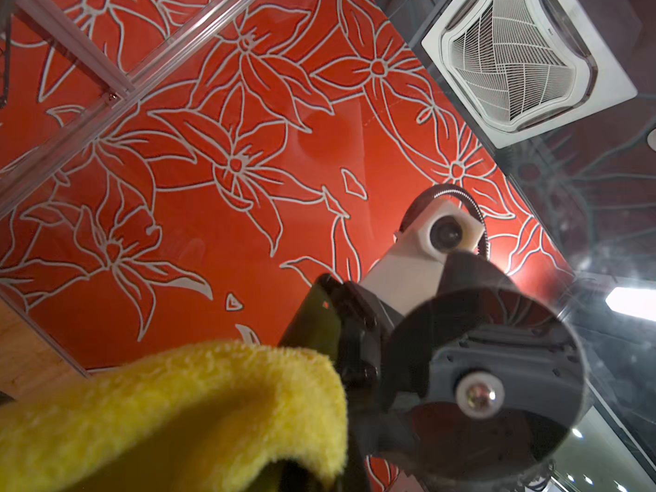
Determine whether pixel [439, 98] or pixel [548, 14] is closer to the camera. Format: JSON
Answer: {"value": "pixel [439, 98]"}
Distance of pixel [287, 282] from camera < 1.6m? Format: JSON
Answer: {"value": true}
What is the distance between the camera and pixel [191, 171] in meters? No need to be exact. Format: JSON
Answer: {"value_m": 0.66}
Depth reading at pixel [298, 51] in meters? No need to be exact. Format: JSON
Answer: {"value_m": 0.69}
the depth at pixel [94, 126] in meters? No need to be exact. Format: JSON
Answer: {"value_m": 0.61}
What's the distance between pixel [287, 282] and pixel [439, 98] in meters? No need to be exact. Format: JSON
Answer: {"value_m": 0.54}
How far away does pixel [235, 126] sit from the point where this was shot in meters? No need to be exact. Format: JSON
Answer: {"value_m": 0.67}
